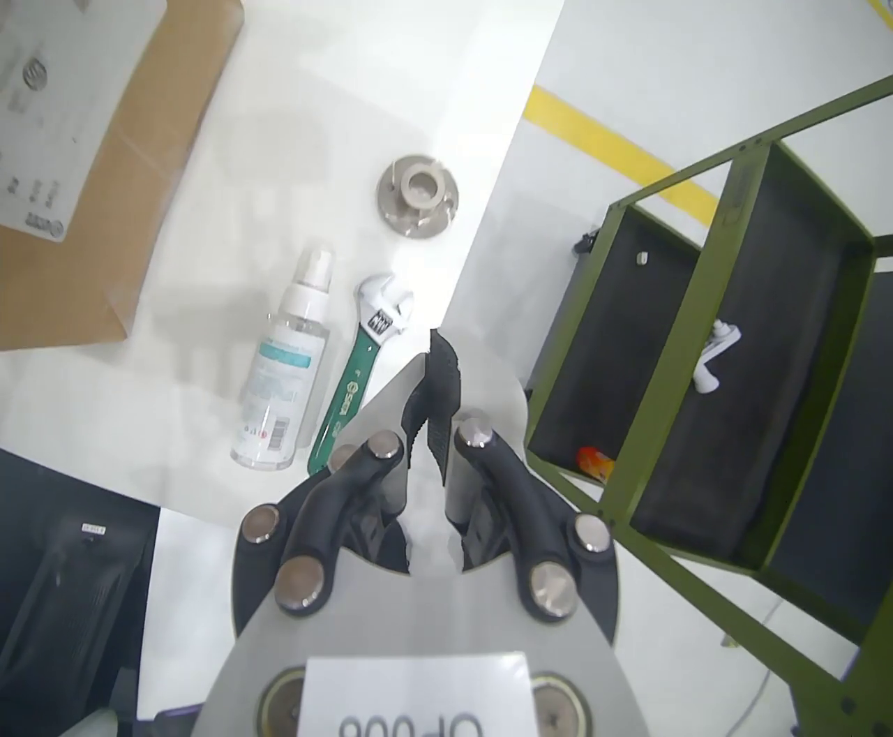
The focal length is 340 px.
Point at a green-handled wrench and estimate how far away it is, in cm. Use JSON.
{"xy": [363, 363], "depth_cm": 23.4}
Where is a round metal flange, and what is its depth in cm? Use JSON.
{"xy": [418, 197], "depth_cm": 21.8}
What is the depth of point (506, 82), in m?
0.237
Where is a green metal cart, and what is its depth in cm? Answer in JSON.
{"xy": [677, 359], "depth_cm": 48.2}
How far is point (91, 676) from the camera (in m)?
0.444
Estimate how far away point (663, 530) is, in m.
0.532
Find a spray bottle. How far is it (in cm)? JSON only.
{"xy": [282, 377], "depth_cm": 19.9}
